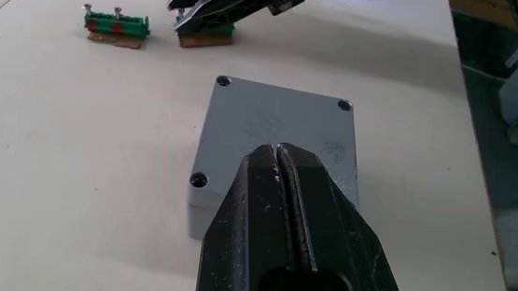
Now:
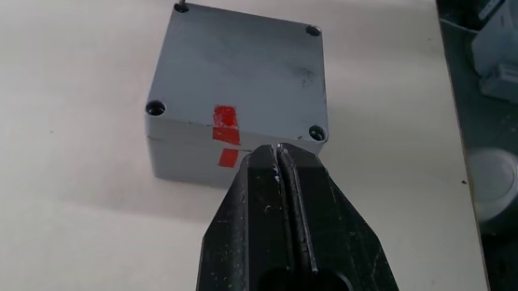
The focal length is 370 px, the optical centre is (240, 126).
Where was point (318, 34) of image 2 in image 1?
[350, 108]
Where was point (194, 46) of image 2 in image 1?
[235, 120]
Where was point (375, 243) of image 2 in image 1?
on the gripper
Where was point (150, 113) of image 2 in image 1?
[194, 184]
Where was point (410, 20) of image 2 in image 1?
[435, 85]
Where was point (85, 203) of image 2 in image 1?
[126, 261]
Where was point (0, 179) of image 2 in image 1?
[50, 233]
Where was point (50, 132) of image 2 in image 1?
[97, 190]
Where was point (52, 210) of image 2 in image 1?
[96, 266]
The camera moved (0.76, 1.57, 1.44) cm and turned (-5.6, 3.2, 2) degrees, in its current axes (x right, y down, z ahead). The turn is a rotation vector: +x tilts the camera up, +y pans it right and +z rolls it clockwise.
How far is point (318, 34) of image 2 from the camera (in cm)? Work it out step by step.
Same point in image 1: (350, 108)
Lens distortion: small
Corrected for the turn = (350, 108) rotated by (5.6, -3.2, -2) degrees = (328, 69)
Parallax in y = 69 - 34 = 35 px
Pixels from centre = 69 - 126 = -57 px
Depth = (focal length * move down - pixels from centre * move ahead) / parallax = (370 * 1.57 - (-57) * 1.44) / 35 = (580.9 - (-82.08)) / 35 = 662.98 / 35 = 18.9 cm
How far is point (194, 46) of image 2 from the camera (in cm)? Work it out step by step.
Same point in image 1: (235, 120)
Lens distortion: small
Corrected for the turn = (235, 120) rotated by (5.6, -3.2, -2) degrees = (213, 84)
Parallax in y = 84 - 46 = 38 px
Pixels from centre = 84 - 126 = -42 px
Depth = (focal length * move down - pixels from centre * move ahead) / parallax = (370 * 1.57 - (-42) * 1.44) / 38 = (580.9 - (-60.48)) / 38 = 641.38 / 38 = 16.9 cm
